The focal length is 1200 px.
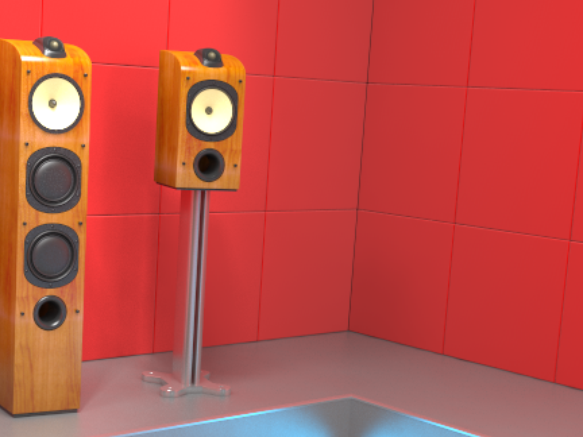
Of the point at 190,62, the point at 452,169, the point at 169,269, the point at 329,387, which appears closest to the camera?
the point at 190,62

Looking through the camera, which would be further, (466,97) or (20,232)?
(466,97)

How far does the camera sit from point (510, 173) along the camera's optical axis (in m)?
4.33

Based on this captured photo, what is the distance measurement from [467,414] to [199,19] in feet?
5.39

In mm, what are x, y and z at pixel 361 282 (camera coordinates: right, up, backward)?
(280, -261, -4864)

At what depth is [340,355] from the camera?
443 centimetres

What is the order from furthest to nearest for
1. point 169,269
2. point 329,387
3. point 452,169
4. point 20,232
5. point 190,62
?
point 452,169
point 169,269
point 329,387
point 190,62
point 20,232

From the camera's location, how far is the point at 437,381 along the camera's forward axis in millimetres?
4112

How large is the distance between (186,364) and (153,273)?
1.91ft

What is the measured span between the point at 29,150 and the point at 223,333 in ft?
4.76

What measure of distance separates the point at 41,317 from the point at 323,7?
1.84 meters

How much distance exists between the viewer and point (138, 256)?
414 centimetres

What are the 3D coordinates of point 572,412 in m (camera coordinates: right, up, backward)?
(0.89, -0.61, -3.80)

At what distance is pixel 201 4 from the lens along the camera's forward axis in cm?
421

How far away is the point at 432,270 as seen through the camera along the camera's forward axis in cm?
459

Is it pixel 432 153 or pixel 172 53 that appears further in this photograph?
pixel 432 153

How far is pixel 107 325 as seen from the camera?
4083 millimetres

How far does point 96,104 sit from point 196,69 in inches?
21.2

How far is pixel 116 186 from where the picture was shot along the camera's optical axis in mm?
4049

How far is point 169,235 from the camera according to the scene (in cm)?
423

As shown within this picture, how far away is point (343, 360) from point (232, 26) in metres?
1.26

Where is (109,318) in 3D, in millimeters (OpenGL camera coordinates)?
(-626, -346, -4090)

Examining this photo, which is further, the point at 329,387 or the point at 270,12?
the point at 270,12
